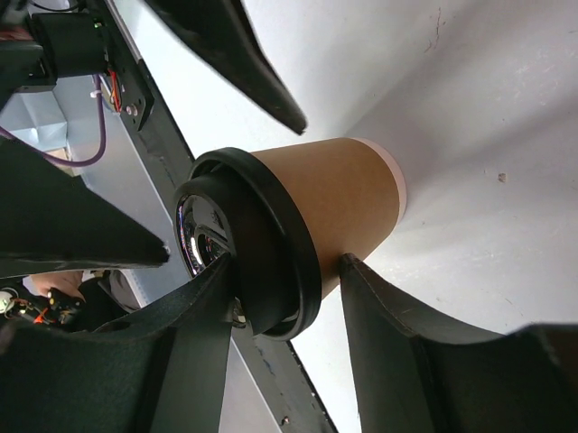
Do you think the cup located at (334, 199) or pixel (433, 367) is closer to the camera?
pixel (433, 367)
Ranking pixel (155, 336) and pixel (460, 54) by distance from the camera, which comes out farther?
pixel (460, 54)
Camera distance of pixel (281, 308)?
about 13.9 cm
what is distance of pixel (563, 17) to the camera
about 12.1 cm
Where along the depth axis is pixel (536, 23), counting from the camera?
about 12.7 cm
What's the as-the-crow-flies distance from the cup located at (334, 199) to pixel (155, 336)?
about 9.9 cm
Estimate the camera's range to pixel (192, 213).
about 15.4 cm
